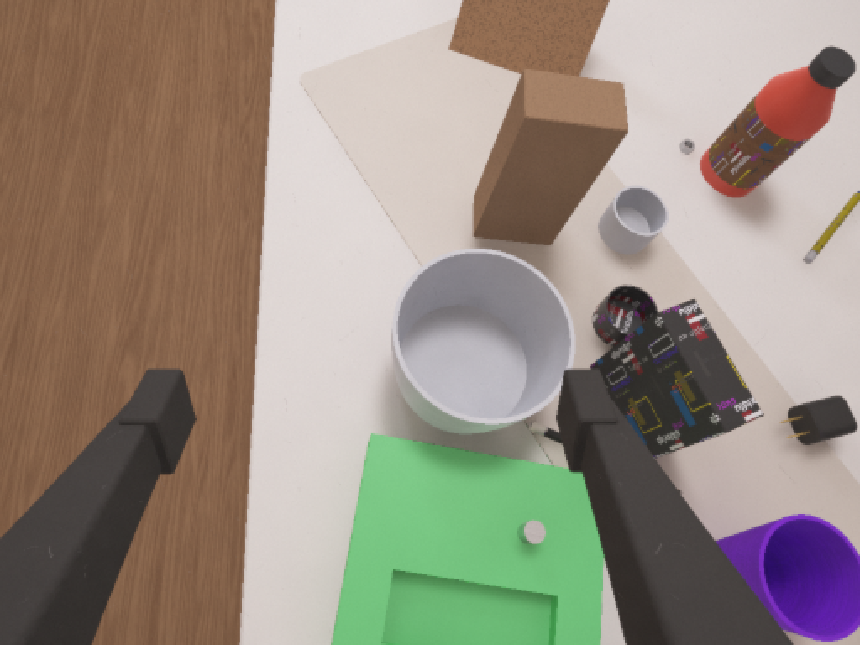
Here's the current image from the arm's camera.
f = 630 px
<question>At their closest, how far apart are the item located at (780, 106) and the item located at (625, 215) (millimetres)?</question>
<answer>89</answer>
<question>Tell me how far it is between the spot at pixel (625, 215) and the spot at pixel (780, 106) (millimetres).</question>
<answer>146</answer>
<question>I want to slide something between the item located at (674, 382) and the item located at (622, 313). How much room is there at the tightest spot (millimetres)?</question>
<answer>4</answer>
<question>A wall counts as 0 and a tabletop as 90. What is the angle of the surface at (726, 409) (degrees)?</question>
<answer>89</answer>
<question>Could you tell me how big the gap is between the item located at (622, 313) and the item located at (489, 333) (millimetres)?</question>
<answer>60</answer>
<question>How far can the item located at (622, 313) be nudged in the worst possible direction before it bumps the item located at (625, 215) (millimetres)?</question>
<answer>45</answer>
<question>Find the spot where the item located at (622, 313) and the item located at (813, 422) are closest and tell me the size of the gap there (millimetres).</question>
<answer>128</answer>
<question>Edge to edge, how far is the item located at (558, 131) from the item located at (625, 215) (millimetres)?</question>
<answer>44</answer>
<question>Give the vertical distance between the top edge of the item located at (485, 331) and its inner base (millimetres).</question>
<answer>75</answer>
